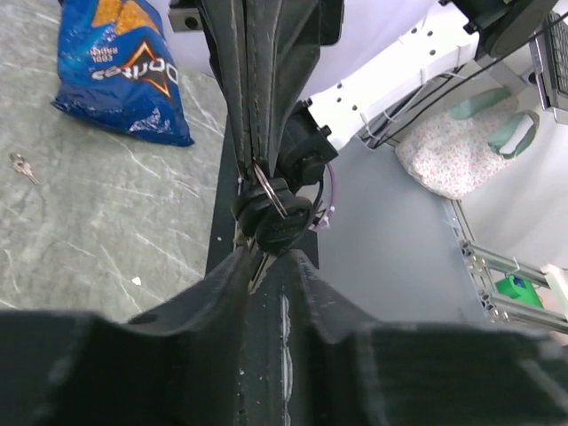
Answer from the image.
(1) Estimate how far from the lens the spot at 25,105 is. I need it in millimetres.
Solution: 419
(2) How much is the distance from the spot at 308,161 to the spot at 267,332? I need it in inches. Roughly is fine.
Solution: 8
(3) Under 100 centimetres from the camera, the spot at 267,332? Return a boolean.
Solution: true
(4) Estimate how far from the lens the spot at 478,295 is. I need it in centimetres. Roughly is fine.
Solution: 67
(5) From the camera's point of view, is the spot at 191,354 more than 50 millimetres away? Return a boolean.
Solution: true
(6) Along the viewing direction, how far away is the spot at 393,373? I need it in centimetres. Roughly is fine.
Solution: 4
